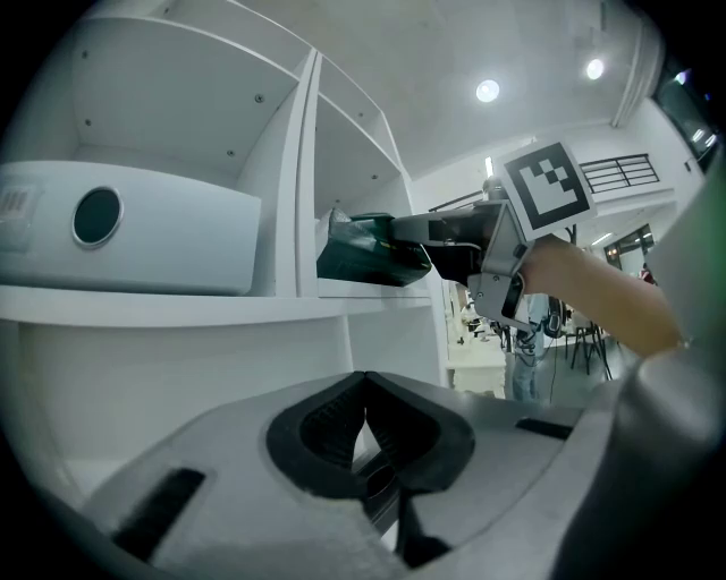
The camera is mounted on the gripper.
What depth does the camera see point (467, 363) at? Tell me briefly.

The camera is 1168 millimetres from point (467, 363).

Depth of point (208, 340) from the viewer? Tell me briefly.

Around 222 millimetres.

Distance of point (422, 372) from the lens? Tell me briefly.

Roughly 338 millimetres.

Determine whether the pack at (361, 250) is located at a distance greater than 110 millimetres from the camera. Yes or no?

yes

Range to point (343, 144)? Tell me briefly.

About 270 millimetres from the camera.

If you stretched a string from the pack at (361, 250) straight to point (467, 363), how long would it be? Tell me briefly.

Roughly 1442 millimetres.

